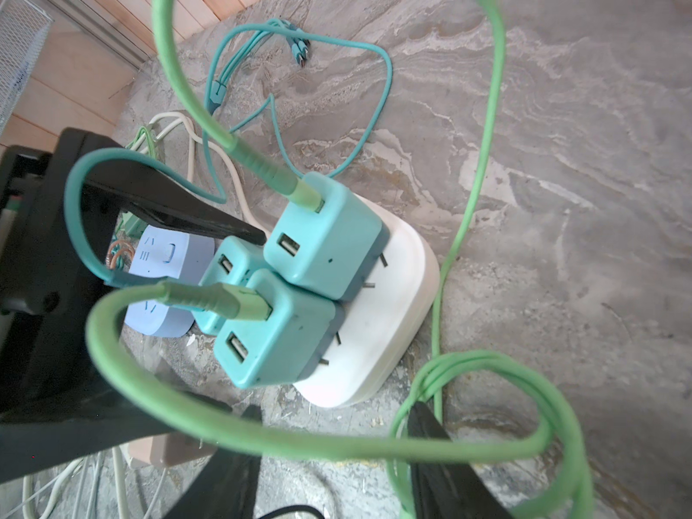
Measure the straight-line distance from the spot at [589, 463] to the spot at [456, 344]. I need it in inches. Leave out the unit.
2.2

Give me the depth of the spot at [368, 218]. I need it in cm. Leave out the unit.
11.6

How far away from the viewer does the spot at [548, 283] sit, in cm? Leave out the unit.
13.2

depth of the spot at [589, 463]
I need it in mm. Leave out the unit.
113

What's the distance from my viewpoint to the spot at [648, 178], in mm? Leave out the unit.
125

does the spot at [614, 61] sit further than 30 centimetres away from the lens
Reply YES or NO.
NO

